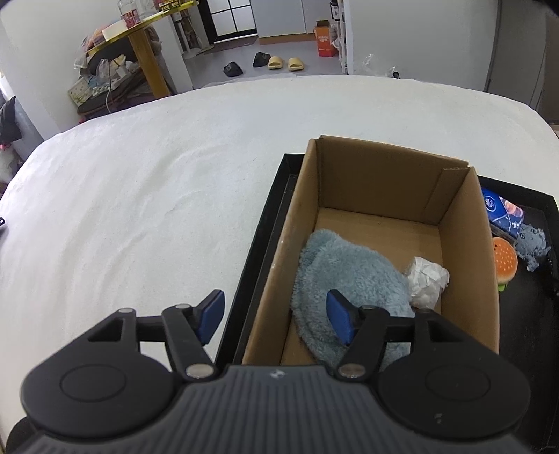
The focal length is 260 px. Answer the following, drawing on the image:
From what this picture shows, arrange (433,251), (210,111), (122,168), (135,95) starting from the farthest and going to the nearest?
1. (135,95)
2. (210,111)
3. (122,168)
4. (433,251)

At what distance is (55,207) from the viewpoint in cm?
44.9

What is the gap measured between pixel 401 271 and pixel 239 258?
0.585ft

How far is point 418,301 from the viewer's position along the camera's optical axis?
20.0 cm

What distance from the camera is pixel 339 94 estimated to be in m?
0.48

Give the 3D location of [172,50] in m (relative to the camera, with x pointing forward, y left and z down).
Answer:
(1.331, 0.708, -1.237)

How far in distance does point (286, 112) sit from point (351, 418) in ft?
1.64

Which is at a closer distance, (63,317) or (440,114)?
(63,317)

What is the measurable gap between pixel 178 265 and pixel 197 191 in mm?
127

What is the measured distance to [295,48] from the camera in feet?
6.37

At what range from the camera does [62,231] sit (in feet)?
1.29

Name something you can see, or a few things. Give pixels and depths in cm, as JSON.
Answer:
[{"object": "crumpled white tissue", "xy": [428, 277], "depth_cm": 19.8}, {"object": "cardboard box", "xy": [468, 252], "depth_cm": 17.5}, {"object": "white bedspread", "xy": [140, 192], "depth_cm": 40.4}, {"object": "fluffy blue cloth", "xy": [345, 272], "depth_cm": 18.0}, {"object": "black tray", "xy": [266, 226], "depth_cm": 28.6}]

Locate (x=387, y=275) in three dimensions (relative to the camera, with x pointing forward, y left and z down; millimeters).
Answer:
(166, -77, 29)

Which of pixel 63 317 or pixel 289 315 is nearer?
pixel 289 315

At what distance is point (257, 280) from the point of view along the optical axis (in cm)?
26.8

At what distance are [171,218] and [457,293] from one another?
14.25 inches

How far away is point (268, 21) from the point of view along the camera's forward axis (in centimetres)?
195.9

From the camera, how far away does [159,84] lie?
0.96m
